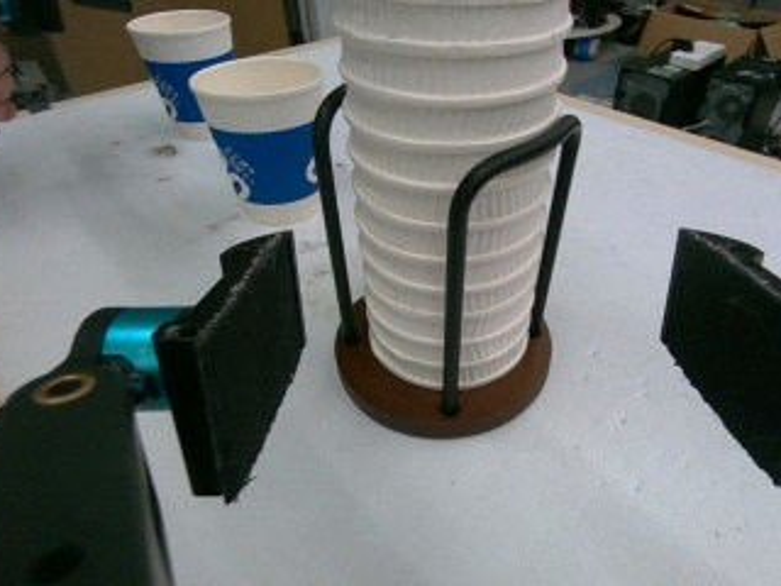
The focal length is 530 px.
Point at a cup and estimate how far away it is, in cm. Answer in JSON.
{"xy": [274, 118], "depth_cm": 31.4}
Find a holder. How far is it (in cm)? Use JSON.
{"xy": [401, 404], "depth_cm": 23.1}
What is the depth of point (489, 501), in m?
0.21
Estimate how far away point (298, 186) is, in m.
0.35
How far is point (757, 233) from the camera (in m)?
0.36
